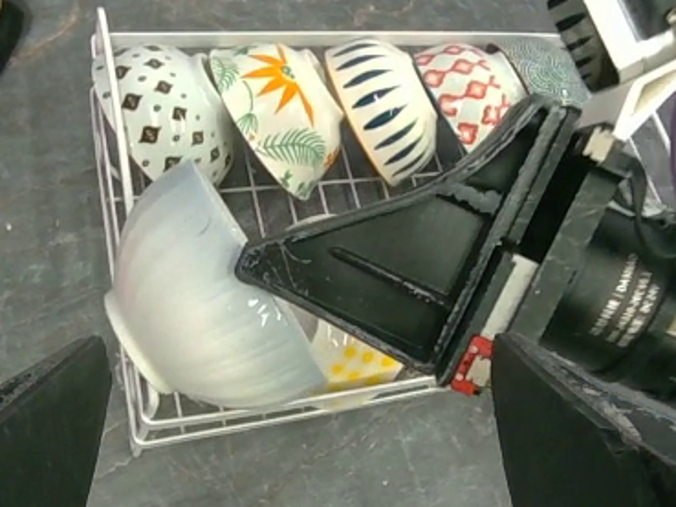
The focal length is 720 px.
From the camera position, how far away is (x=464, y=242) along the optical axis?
0.812 feet

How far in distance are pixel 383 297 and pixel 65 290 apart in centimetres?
31.6

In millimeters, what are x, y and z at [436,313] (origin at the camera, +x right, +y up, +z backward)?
(34, -21, -250)

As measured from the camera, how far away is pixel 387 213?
0.813ft

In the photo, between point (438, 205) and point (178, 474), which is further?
point (178, 474)

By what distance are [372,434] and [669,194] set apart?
40.6cm

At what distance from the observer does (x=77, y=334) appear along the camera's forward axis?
48.1cm

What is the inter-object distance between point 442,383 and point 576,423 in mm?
134

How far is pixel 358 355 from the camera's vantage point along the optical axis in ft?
1.332

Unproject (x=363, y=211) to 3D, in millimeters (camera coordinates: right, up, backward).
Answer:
(9, 15, -250)

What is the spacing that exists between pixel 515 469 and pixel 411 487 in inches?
15.57

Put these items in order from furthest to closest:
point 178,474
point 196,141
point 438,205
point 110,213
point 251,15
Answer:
point 251,15 → point 110,213 → point 178,474 → point 196,141 → point 438,205

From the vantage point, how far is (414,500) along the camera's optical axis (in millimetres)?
502

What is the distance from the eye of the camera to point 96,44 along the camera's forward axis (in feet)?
1.486

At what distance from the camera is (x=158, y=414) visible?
1.544 feet

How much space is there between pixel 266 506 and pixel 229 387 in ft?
0.779

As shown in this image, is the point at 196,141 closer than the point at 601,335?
No

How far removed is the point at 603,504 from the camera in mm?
94

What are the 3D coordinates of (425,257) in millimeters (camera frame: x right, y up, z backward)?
(30, -1, -249)

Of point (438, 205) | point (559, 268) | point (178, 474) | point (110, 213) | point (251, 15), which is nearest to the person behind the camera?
point (559, 268)

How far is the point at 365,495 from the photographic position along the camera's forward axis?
1.619 feet

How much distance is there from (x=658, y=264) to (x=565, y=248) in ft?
0.124

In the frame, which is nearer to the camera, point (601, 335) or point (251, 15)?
point (601, 335)
